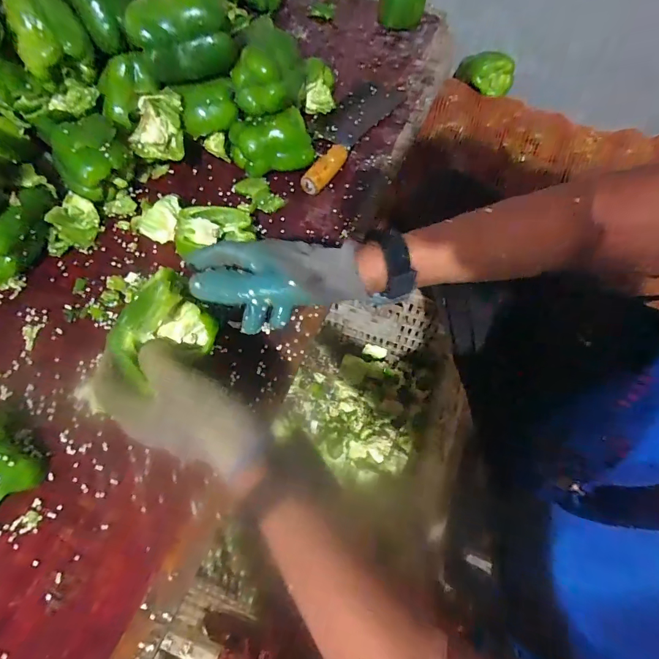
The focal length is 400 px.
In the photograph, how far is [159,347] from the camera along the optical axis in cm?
32.4

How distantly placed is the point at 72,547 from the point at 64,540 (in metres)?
0.011

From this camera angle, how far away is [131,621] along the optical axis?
0.354 metres

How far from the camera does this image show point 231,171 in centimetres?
58.3

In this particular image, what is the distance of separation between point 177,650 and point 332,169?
59.0 centimetres

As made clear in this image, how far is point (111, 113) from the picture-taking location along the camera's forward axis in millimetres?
511

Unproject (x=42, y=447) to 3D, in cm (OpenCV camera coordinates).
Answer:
(-29.7, 12.2, 41.3)

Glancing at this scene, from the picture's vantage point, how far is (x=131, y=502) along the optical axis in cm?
39.3

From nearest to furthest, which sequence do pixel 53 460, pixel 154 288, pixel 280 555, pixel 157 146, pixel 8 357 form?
pixel 280 555, pixel 154 288, pixel 53 460, pixel 8 357, pixel 157 146

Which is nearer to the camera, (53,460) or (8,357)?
(53,460)

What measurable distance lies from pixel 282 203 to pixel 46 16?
0.323m

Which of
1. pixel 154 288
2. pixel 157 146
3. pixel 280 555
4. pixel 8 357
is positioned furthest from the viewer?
pixel 157 146

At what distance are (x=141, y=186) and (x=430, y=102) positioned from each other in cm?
46.9

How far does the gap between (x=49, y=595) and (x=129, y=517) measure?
8.6 centimetres

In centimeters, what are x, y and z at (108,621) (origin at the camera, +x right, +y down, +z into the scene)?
(-19.6, 25.8, 35.4)

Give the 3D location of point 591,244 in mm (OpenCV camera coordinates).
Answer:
(205, -67, 312)

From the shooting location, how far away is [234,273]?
1.077ft

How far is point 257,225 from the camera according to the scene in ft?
1.750

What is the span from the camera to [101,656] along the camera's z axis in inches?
13.47

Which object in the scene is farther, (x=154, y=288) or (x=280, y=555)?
(x=154, y=288)

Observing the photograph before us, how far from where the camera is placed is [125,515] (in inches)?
15.31

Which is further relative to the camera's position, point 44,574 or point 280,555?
point 44,574

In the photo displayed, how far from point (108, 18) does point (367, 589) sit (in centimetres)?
64.5
